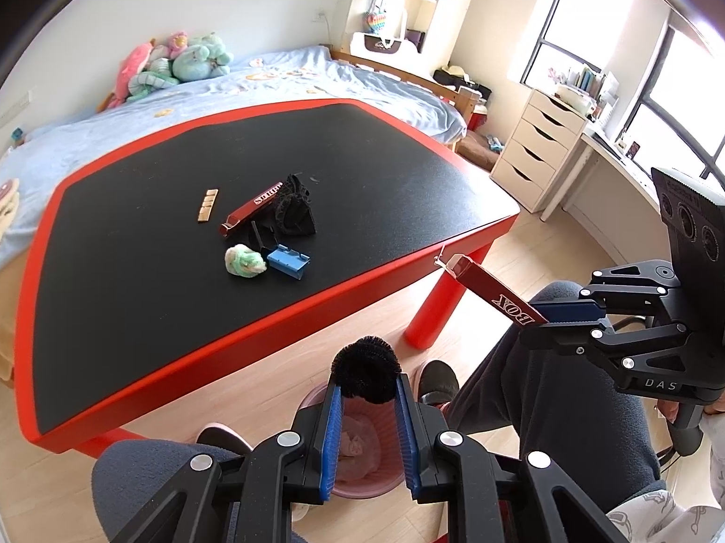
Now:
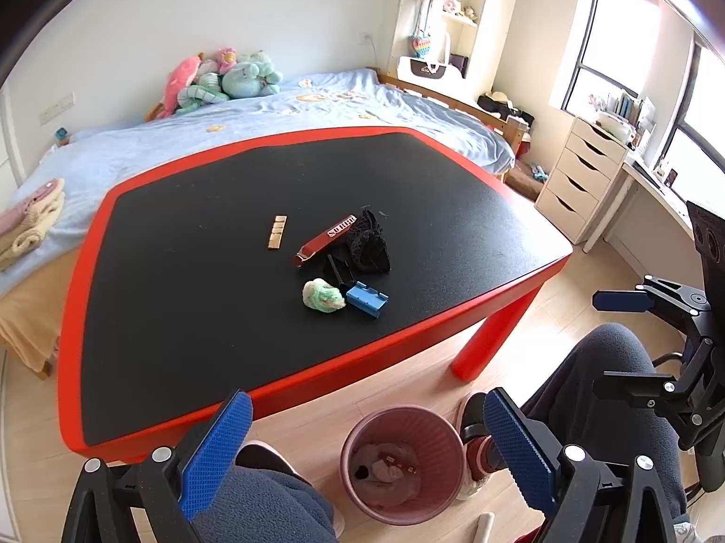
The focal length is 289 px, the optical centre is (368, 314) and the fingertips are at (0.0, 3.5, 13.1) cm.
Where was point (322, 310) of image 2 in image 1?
[244, 275]
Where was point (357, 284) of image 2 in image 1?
[279, 248]
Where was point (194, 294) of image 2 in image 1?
[130, 273]
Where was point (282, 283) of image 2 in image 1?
[210, 254]
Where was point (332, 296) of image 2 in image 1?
[252, 261]
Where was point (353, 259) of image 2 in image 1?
[277, 223]
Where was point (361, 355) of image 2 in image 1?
[283, 317]
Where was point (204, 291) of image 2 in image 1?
[139, 269]
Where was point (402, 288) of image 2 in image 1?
[329, 249]
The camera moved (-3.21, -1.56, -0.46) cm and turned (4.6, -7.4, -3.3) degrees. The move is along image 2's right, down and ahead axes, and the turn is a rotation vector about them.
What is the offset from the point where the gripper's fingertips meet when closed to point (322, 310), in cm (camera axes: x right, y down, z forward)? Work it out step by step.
Same point in image 1: (244, 275)
Lens distortion: too large to triangulate
Estimated depth ≈ 24.3 cm
Right of the camera = (x - centre x) * depth / focal length = (322 - 368) * 24.3 / 289 = -3.9 cm
Down from the camera = (y - centre y) * depth / focal length = (310 - 314) * 24.3 / 289 = -0.3 cm
Offset = (right, down, depth) - fingertips = (-3.9, -0.3, 24.3) - (0.0, 3.5, 13.1) = (-3.9, -3.8, 11.2) cm
Between the fingers? no
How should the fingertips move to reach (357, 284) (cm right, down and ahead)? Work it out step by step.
Same point in image 1: (279, 248)
Lens distortion: too large to triangulate
Estimated depth ≈ 25.6 cm
Right of the camera = (x - centre x) * depth / focal length = (357 - 368) * 25.6 / 289 = -1.0 cm
Down from the camera = (y - centre y) * depth / focal length = (284 - 314) * 25.6 / 289 = -2.7 cm
Offset = (right, down, depth) - fingertips = (-1.0, -2.7, 25.6) - (0.0, 3.5, 13.1) = (-1.0, -6.2, 12.5) cm
Between the fingers? no
